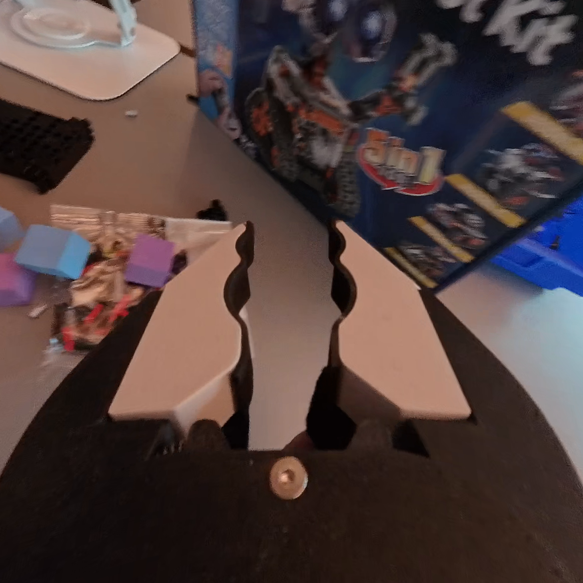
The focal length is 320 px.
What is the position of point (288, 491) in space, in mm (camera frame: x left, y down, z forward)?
(1, 29, 53)

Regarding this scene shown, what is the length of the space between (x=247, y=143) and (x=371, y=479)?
0.325 m

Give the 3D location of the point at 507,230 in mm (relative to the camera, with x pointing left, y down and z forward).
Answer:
(-126, -37, 185)

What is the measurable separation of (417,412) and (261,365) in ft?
0.591

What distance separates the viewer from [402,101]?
17.8 centimetres

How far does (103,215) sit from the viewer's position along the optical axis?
256mm

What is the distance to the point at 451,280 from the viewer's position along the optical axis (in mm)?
238

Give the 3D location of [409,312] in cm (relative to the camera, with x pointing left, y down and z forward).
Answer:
(-3.1, 0.5, 8.7)

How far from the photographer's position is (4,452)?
0.182m

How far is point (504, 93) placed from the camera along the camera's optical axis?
0.143m

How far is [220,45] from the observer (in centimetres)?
25.6

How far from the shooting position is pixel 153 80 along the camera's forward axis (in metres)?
0.347

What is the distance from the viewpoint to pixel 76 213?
9.91 inches

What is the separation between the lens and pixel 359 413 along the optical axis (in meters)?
0.076
